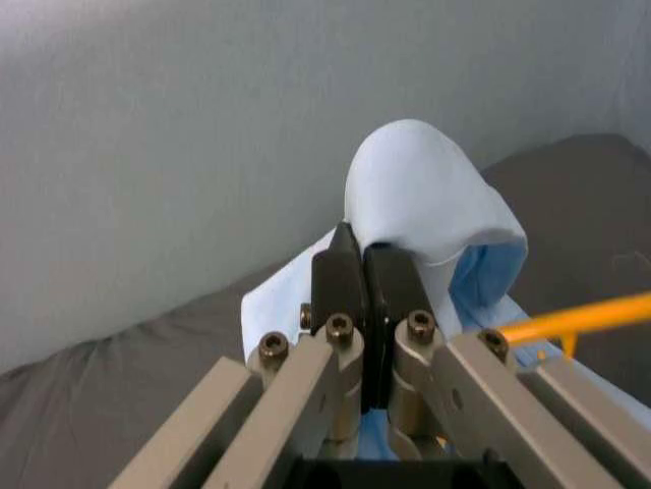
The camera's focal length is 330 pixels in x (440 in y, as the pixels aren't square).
* **deeper object, the surface at (499,390) vs the surface at (557,43):** surface at (557,43)
* **deeper object, the surface at (423,358) vs the surface at (354,137):** surface at (354,137)
* **line length the surface at (557,43) to the surface at (499,390) (meters):** 0.62
* **depth at the surface at (557,217) (meters):** 0.49
* **the surface at (595,262) depth (from camera) (meters):** 0.44
* **the surface at (112,404) depth estimate (meters):** 0.49
